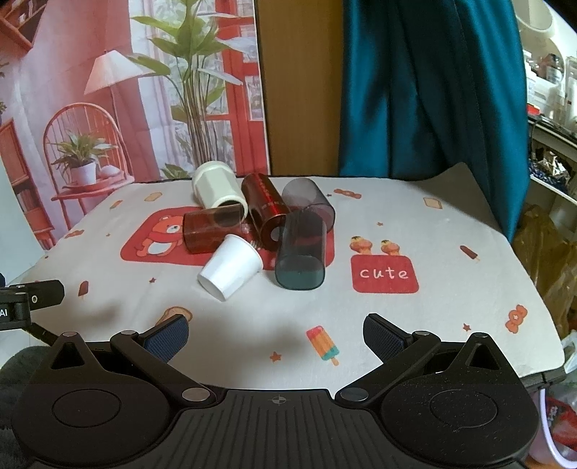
i want the cream ribbed cup located at (216, 189) where the shiny red metallic cup located at (265, 207) is. how far left/right, up/down and forward/back in camera terms?
=> 3 in to the right, 1 in down, 1 in back
With the cream ribbed cup located at (216, 189) as the reference, is the small white plastic cup located at (231, 267) down or up on screen?
=> down
Given a maximum jaw aperture of 1 in, is the small white plastic cup located at (231, 267) too wide to be grasped between the jaws? Write 1 for yes and 0 for no.
=> 1
